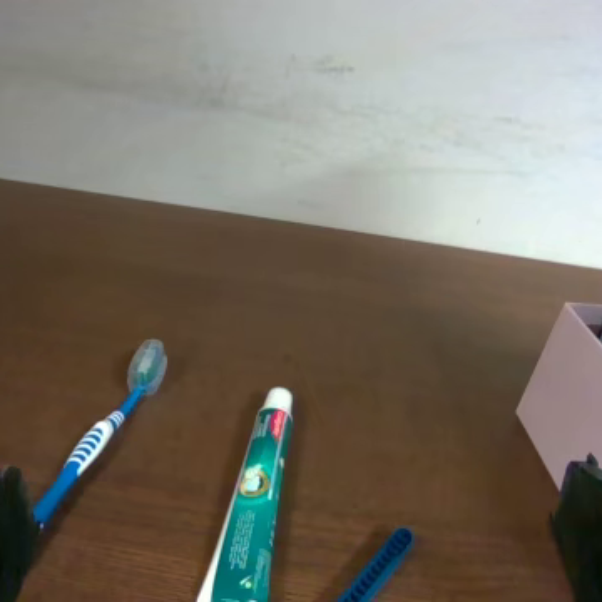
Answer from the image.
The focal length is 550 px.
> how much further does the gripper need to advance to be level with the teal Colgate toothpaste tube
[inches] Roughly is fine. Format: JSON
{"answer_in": 4}
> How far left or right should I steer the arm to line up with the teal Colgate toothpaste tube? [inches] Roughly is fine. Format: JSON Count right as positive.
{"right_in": -1}
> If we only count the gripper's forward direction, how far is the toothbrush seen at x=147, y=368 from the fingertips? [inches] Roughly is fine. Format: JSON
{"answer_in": 9}
